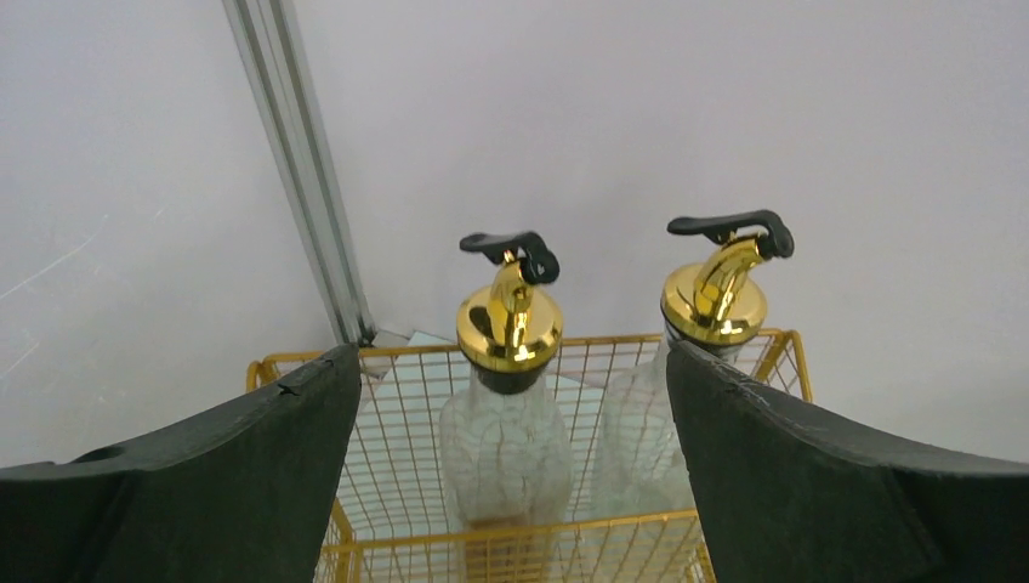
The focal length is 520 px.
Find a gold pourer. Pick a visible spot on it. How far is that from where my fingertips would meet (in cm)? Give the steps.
Where the fingertips would meet: pixel (512, 359), depth: about 14.9 cm
Gold pourer: pixel (712, 300), depth: about 17.4 cm
Ahead = object depth - fingertip depth = 17.4 - 14.9 = 2.5 cm
Right of the fingertips: about 6.6 cm
Down from the fingertips: about -1.6 cm
Distance = sqrt(ahead^2 + right^2 + down^2) = sqrt(2.5^2 + 6.6^2 + (-1.6)^2) = 7.2 cm
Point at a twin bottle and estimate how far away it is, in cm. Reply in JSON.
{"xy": [505, 446], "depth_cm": 19.9}
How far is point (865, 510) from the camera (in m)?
0.064
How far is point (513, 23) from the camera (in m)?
0.311
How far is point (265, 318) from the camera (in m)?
0.450
